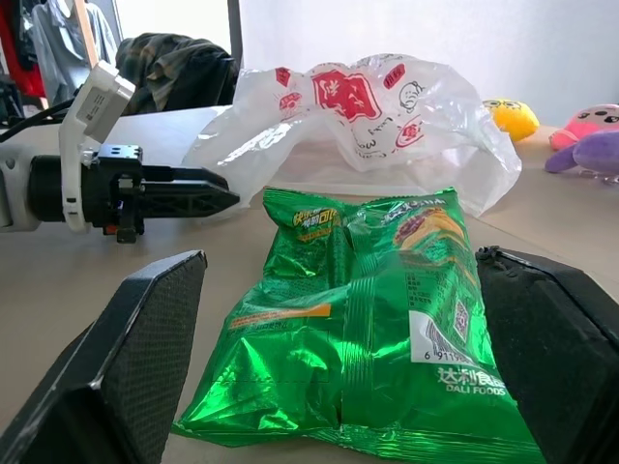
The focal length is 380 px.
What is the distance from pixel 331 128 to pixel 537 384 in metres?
0.328

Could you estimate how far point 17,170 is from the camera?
245 millimetres

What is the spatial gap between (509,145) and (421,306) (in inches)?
10.60

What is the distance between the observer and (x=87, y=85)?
0.760ft

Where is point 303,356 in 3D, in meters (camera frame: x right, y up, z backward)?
(-0.001, -0.047, -0.145)

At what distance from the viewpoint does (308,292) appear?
212 mm

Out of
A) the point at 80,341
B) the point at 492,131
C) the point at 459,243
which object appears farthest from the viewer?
the point at 492,131

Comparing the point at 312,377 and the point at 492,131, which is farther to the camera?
the point at 492,131

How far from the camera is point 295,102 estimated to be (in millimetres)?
377

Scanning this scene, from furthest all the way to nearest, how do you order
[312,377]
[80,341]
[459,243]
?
[459,243]
[312,377]
[80,341]

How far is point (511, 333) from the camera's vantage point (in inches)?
3.23

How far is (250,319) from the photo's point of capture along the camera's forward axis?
16.7 centimetres

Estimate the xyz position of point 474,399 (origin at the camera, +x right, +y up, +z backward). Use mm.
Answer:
(58, -57, -129)

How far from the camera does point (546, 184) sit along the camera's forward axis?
0.391 metres

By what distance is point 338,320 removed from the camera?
0.495 feet

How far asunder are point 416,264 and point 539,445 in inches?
4.67

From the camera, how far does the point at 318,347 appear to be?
146 millimetres

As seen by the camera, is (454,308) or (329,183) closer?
(454,308)

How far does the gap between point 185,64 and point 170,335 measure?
3.527 ft

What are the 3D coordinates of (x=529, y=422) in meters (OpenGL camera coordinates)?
(0.045, -0.038, -0.075)

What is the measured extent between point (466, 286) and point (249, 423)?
11.5 cm
